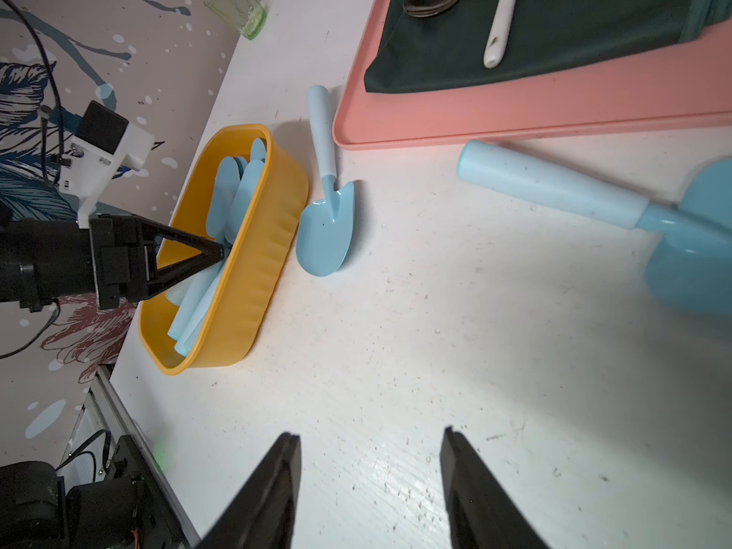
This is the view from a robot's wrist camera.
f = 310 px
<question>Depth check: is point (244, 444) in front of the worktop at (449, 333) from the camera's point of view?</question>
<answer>Nope</answer>
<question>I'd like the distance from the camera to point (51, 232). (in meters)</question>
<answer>About 0.234 meters</answer>
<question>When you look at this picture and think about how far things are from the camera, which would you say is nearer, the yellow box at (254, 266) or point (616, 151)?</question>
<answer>Point (616, 151)</answer>
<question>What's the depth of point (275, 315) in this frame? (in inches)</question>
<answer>About 12.7 inches</answer>
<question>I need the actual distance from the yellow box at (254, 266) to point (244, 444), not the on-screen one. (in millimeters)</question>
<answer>About 162 millimeters</answer>
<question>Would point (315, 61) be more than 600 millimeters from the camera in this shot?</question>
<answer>Nope</answer>
